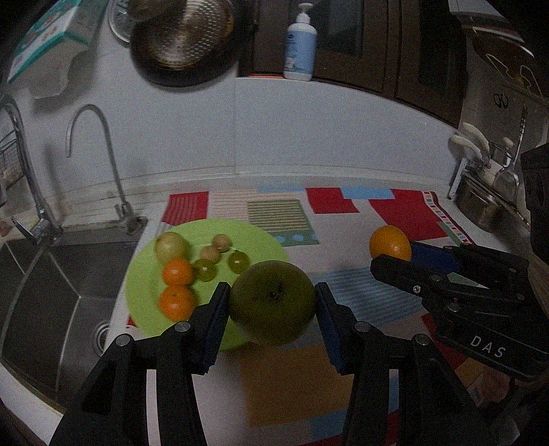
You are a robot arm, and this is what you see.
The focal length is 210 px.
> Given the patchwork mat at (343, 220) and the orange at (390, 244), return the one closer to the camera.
orange
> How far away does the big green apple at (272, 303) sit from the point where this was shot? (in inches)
3.9
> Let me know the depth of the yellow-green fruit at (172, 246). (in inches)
9.9
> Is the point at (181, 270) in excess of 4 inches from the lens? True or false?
true
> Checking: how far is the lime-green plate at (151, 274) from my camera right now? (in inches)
9.9
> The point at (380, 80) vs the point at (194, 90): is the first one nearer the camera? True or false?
false
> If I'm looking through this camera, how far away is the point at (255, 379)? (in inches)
6.7
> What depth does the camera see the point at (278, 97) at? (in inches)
13.7
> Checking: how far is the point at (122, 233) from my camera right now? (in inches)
14.0
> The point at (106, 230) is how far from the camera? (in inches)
14.1
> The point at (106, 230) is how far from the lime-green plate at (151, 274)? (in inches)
9.2
